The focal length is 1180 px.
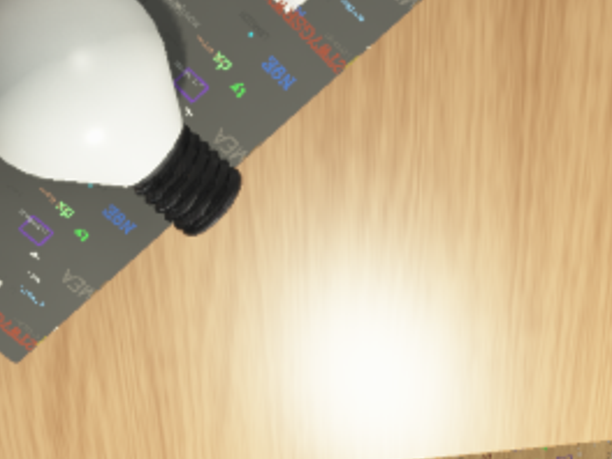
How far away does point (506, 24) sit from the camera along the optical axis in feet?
1.35

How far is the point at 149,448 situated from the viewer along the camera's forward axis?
46.9 centimetres

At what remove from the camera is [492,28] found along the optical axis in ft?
1.35

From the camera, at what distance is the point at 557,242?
455 mm

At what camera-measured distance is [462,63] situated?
41.6 centimetres

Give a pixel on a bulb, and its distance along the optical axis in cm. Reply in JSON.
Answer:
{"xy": [89, 96], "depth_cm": 30.3}
